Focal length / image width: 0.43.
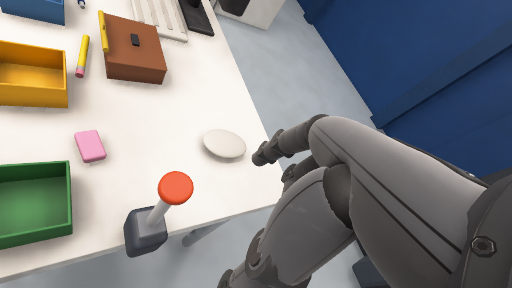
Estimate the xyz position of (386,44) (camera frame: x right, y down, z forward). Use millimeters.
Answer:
(1782, -1359, 3141)

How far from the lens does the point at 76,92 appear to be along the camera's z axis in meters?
0.468

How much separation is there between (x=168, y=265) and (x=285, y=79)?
2.062 metres

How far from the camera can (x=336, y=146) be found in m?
0.096

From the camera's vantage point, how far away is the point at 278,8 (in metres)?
2.634

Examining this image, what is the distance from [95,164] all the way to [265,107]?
1.713m

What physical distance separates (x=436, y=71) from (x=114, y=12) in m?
3.149

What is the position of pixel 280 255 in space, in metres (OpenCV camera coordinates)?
(0.010, 0.044, 0.091)

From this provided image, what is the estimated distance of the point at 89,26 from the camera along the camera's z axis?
0.572 meters

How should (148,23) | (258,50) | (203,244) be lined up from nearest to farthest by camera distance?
1. (148,23)
2. (203,244)
3. (258,50)

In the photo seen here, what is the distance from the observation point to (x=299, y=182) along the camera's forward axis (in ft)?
0.305

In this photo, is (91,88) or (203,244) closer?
(91,88)

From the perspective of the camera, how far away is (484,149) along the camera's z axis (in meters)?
2.357

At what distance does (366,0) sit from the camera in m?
3.329

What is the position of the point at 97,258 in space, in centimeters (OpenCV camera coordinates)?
(-63.5, 45.9, 92.2)

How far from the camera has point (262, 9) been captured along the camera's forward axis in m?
2.574

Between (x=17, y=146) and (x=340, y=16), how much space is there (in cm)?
423.2

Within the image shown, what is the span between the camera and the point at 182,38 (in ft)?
2.349

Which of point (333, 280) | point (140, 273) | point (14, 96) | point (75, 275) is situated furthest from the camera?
point (333, 280)

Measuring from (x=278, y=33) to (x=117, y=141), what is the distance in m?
3.053

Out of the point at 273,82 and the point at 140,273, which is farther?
the point at 273,82

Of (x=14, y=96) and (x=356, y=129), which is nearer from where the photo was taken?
(x=356, y=129)

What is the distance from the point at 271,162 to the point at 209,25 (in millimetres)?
796
